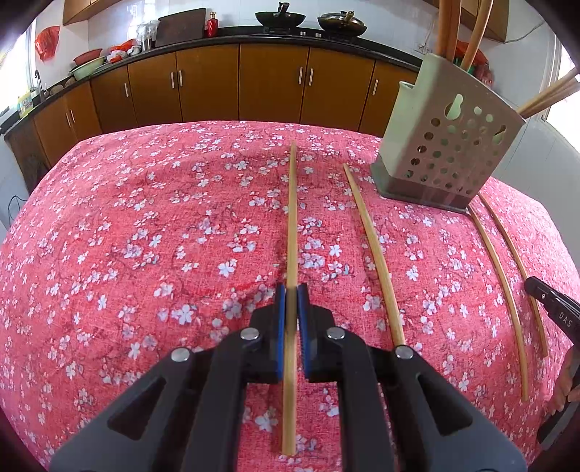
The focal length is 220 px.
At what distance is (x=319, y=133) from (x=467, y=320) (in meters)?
0.267

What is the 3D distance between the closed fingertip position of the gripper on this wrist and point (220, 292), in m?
0.041

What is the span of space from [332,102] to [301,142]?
1156mm

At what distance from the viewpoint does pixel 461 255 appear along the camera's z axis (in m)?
0.162

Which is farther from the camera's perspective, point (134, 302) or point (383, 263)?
point (383, 263)

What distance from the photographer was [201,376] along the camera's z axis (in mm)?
63

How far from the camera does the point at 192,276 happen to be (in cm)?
12.9

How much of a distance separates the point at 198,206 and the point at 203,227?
0.91 inches

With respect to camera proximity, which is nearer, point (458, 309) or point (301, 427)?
point (301, 427)

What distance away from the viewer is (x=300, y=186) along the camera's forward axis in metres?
0.194

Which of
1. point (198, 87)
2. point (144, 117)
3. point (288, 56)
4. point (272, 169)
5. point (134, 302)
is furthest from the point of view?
point (144, 117)

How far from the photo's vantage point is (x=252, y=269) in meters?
0.137

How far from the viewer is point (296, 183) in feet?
0.641

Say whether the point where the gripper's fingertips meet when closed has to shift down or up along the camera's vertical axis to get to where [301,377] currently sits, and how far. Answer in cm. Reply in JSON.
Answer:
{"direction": "down", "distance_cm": 3.9}

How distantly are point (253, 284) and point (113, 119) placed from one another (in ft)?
5.970

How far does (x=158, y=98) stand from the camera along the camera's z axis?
1.039m

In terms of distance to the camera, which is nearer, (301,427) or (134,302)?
(301,427)

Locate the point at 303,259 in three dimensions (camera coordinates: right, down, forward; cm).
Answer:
(1.0, 1.4, 14.6)

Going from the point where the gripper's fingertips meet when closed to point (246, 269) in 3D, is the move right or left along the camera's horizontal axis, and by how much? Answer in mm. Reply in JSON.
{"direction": "left", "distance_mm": 26}

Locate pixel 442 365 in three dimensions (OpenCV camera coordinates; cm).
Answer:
(10.0, 8.4, 10.1)

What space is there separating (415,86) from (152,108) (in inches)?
61.62

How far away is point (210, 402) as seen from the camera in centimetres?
4.6

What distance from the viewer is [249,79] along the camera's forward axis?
1.022 m

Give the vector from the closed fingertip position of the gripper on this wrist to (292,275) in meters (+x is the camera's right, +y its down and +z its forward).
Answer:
(0.003, -0.012, 0.001)

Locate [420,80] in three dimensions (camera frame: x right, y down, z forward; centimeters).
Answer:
(10.2, -12.1, 11.7)

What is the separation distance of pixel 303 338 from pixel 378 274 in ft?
0.274

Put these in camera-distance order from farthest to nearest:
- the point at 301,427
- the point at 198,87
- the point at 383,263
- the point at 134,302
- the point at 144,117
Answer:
1. the point at 144,117
2. the point at 198,87
3. the point at 383,263
4. the point at 134,302
5. the point at 301,427
